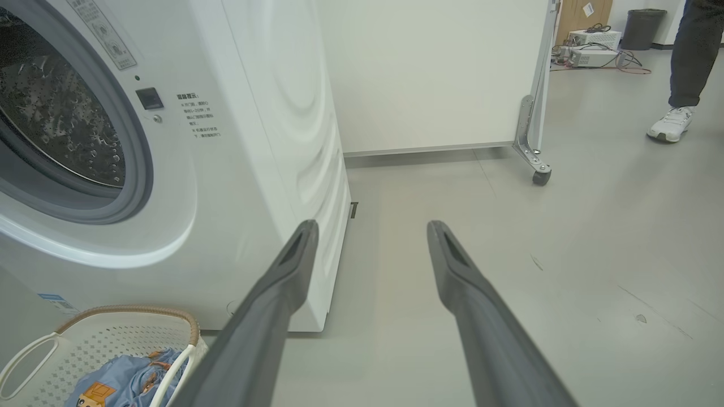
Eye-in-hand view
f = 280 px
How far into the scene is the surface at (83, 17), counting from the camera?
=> Roughly 23.8cm.
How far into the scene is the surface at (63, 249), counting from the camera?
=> Roughly 44.1cm.
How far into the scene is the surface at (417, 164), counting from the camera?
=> Roughly 105.6cm.
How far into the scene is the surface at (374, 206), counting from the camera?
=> Roughly 87.5cm.
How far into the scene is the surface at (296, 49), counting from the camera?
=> Roughly 44.7cm.
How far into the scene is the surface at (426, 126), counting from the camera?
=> Roughly 91.1cm.
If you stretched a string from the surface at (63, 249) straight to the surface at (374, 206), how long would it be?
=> Roughly 69.9cm.
